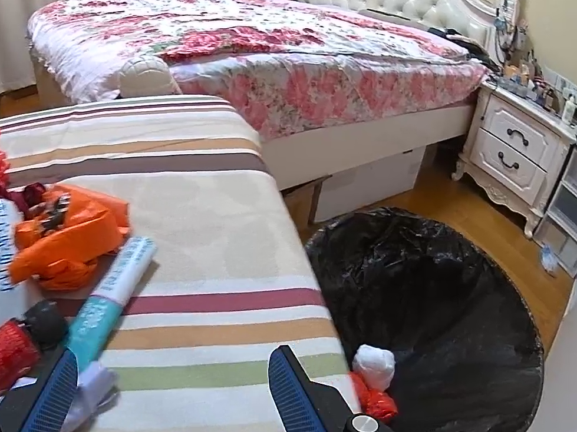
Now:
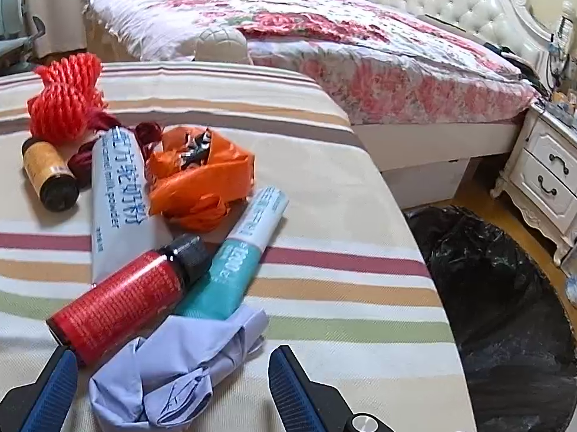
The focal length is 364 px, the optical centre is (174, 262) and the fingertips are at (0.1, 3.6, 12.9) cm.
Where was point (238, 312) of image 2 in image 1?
[87, 369]
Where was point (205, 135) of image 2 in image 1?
[64, 198]
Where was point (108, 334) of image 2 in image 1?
out of view
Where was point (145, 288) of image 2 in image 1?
[3, 354]
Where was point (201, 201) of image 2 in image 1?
[50, 268]
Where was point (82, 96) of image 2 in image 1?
out of view
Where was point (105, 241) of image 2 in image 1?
out of view
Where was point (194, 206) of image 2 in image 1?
[48, 272]
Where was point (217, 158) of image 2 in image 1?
[73, 219]
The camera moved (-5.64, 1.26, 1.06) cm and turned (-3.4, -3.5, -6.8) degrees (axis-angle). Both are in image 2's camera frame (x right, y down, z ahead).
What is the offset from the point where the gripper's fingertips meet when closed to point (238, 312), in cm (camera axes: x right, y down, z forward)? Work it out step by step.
Match in image 1: (87, 369)
Lens distortion: small
With the camera's turn undone = (87, 369) rotated by (3.4, 3.5, 6.8) degrees = (101, 335)
Parallax in x = 101 - 238 = -137 px
Pixels from centre = 101 - 174 = -73 px
Depth = (focal length * move right - pixels from centre * move ahead) / parallax = (364 * (-5.64) - (-73) * 1.06) / (-137) = (-2052.96 - (-77.38)) / (-137) = -1975.58 / (-137) = 14.4 cm
Right of the camera = (x - centre x) * depth / focal length = (238 - 174) * 14.4 / 364 = 2.5 cm
Down from the camera = (y - centre y) * depth / focal length = (312 - 262) * 14.4 / 364 = 2.0 cm
From the fingertips = (right, down, depth) - fingertips = (2.5, 2.0, 14.4) - (0.1, 3.6, 12.9) = (2.4, -1.6, 1.5) cm
Between the fingers? no
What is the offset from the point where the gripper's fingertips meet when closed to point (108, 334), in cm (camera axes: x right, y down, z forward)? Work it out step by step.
Match in image 1: out of view, so can't triangulate
Depth by eye ~ 12.4 cm
Right of the camera = (x - centre x) * depth / focal length = (108 - 174) * 12.4 / 364 = -2.2 cm
Down from the camera = (y - centre y) * depth / focal length = (334 - 262) * 12.4 / 364 = 2.5 cm
From the fingertips = (right, down, depth) - fingertips = (-2.2, 2.5, 12.4) - (0.1, 3.6, 12.9) = (-2.3, -1.1, -0.5) cm
Between the fingers? maybe
